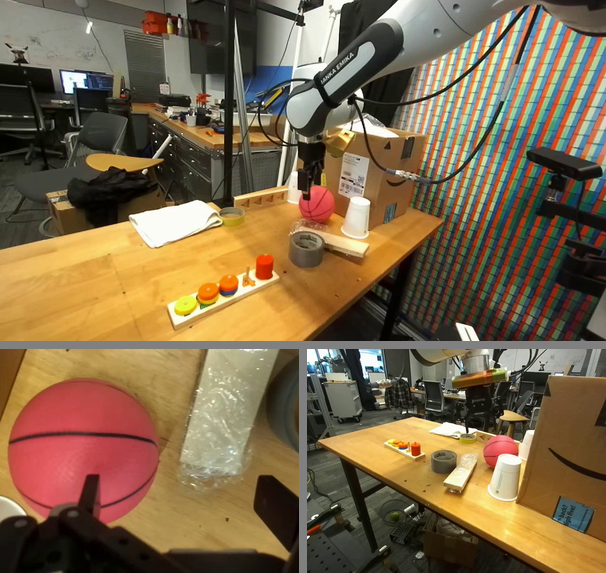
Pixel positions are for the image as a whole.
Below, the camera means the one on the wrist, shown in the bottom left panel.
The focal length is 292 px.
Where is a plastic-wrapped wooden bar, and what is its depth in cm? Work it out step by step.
Position in the image: (226, 399)
Opposite edges: (197, 380), (261, 400)
Apparent span = √((261 − 197)² + (400 − 380)²) = 67 px
True span ≈ 5.7 cm
Distance from the camera = focal length × true span / apparent span = 292 × 5.7 / 67 = 24.8 cm
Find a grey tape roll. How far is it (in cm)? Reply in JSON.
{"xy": [282, 404], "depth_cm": 22.1}
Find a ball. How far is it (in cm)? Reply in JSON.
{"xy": [82, 454], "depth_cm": 18.6}
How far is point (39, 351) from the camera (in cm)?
29.3
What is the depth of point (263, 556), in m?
0.10
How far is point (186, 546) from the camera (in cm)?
31.6
